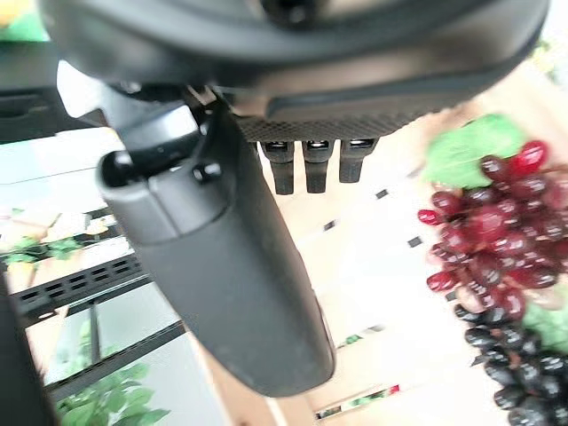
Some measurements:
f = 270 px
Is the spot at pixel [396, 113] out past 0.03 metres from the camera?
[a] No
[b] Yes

b

